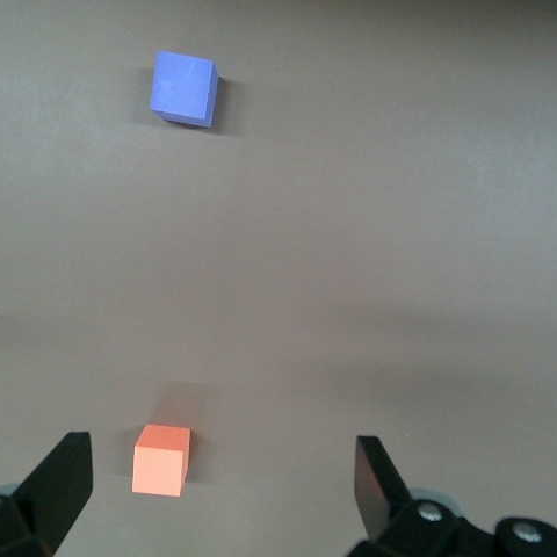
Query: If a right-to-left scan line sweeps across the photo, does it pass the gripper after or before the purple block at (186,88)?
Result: before
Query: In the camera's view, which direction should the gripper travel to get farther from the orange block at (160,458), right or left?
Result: right
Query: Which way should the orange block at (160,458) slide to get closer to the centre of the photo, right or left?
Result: right
